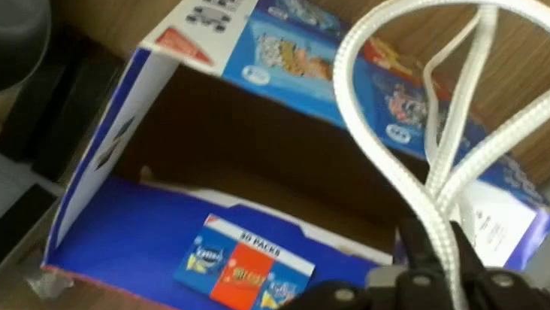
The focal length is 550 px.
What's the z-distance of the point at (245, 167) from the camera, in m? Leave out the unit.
0.555
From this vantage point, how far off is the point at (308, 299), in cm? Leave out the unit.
11.7
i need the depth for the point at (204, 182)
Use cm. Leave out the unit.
41.4
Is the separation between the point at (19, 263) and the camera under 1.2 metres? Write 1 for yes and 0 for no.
1
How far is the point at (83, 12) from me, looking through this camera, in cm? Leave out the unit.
50.9
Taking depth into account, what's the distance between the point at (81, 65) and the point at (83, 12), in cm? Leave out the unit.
4.6
